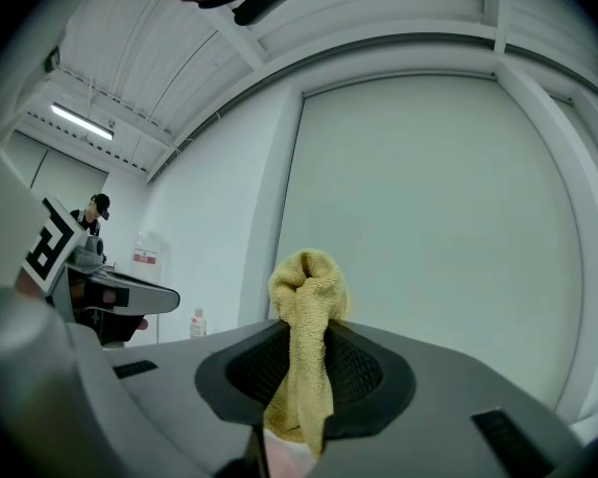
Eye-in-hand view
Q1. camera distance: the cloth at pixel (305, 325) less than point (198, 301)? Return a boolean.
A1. True

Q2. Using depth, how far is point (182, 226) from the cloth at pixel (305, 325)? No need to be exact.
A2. 1.35m

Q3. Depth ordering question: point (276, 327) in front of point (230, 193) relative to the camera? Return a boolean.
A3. True

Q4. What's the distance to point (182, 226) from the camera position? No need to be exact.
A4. 1.08m

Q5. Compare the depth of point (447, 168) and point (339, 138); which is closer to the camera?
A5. Point (447, 168)

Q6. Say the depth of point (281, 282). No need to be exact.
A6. 0.11m

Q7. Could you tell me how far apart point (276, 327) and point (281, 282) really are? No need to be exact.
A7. 0.03m

